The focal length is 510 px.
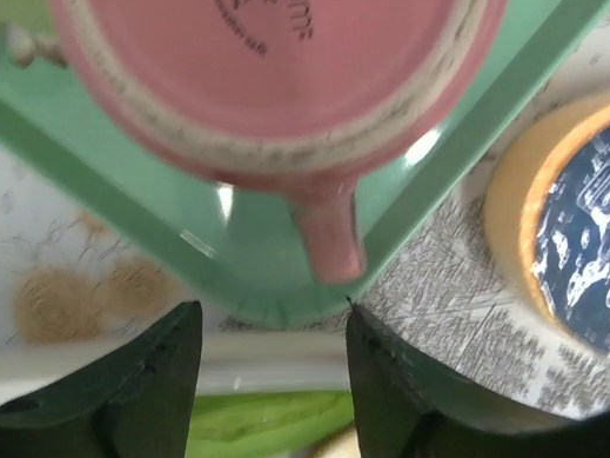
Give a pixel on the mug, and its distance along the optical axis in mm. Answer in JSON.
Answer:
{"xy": [272, 42], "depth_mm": 89}

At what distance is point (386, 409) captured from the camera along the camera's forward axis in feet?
0.30

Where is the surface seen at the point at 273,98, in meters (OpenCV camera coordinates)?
(-0.006, -0.023, 0.090)

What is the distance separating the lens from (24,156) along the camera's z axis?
195 mm

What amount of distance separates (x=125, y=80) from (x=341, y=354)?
0.11 m

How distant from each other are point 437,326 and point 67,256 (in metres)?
0.17

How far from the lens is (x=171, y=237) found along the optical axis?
0.21 metres

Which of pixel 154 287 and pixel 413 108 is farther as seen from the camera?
pixel 154 287

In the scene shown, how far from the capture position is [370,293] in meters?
0.23

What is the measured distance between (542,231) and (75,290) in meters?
0.20

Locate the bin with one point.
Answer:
(272, 354)

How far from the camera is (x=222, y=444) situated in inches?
7.36

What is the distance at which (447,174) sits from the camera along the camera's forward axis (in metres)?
0.20

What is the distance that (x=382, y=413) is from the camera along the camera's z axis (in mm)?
94

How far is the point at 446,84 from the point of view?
0.09 meters

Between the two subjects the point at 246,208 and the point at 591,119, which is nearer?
the point at 591,119

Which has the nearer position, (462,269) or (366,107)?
(366,107)

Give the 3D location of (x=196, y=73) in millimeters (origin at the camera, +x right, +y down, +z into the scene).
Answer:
(-19, -27, 89)

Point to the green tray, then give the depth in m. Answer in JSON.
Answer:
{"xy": [248, 249], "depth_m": 0.216}

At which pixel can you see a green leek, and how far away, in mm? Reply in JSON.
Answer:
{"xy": [260, 420], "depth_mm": 187}

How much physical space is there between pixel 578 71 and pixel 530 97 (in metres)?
0.04
